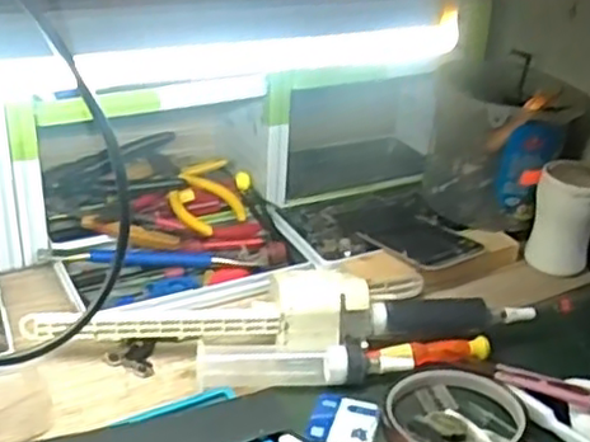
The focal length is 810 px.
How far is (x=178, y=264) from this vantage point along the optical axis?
611 mm

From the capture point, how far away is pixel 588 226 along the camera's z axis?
0.642 meters

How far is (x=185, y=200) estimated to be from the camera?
0.671 meters

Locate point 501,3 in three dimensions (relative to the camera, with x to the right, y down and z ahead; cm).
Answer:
(18.2, -19.2, 70.8)

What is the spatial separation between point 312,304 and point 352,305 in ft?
0.094

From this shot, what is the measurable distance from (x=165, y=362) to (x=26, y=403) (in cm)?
9.8

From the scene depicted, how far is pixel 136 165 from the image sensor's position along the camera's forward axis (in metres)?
0.698

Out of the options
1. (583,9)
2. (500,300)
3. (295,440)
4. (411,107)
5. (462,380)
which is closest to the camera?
(295,440)

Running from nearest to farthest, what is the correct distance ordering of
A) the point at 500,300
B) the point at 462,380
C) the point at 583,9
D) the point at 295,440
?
the point at 295,440
the point at 462,380
the point at 500,300
the point at 583,9

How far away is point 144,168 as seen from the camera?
0.700 m

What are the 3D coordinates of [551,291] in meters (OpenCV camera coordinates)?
(0.199, 0.055, 0.622)

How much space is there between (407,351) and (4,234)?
299 mm

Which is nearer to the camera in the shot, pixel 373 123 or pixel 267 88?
pixel 267 88

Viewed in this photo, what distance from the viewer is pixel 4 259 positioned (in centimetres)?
59.8

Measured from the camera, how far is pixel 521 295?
2.025 ft

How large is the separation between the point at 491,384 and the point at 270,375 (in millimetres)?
140

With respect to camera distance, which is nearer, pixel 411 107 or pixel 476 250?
pixel 476 250

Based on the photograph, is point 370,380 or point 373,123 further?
point 373,123

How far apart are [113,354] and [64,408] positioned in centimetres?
5.2

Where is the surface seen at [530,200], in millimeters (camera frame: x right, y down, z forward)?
(194, -17, 660)

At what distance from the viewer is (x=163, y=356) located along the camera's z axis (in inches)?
21.30

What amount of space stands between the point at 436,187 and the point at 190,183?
0.210 m

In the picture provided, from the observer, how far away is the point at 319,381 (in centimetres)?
51.5
